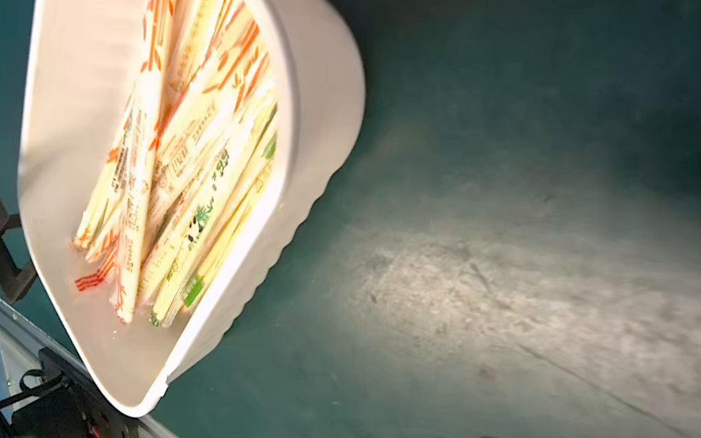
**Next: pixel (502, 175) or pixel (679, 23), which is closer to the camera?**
Pixel (679, 23)

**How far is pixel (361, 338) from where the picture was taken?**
About 0.22m

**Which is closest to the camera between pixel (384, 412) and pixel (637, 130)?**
Pixel (637, 130)

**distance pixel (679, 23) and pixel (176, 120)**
About 0.18m

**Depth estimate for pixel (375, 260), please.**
About 0.21m

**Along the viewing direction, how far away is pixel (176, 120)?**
About 0.22m

